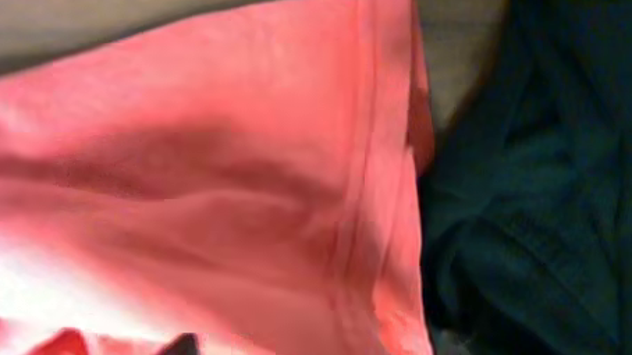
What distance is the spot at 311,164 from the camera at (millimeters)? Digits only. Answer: 175
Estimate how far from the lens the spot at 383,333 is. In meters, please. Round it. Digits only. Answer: 0.17
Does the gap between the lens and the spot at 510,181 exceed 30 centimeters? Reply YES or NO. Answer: NO
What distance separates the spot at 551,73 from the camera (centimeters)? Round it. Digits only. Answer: 16
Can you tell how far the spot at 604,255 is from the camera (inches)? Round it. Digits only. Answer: 6
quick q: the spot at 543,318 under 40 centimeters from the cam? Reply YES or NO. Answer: YES
